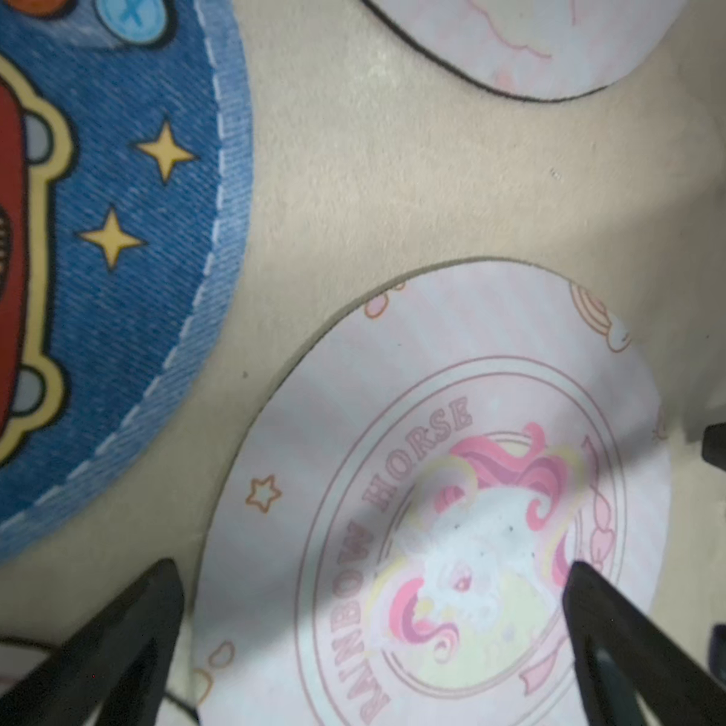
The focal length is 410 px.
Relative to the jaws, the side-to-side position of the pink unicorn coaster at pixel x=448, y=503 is 2.0 cm right.
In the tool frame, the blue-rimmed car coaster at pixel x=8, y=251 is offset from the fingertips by 7.1 cm left, 6.9 cm up and 1.5 cm forward.
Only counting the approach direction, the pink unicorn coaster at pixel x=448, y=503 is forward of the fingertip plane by 2.8 cm.
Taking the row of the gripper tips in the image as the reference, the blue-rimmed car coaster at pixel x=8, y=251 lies above it.
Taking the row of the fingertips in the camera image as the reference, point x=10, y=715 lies below it.
